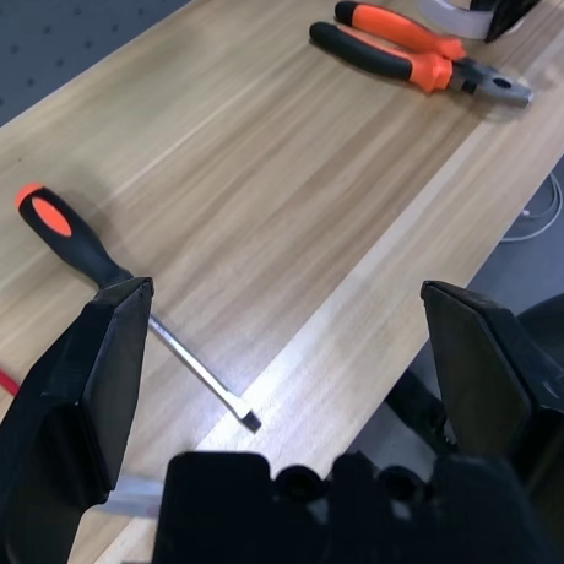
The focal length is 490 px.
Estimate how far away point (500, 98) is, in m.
0.315
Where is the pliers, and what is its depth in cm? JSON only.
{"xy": [437, 64], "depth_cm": 31.8}
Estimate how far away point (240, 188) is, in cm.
29.3
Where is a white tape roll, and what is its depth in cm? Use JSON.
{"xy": [465, 23], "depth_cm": 35.3}
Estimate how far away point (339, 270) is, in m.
0.266
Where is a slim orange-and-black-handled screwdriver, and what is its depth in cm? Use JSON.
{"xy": [44, 211], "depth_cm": 25.6}
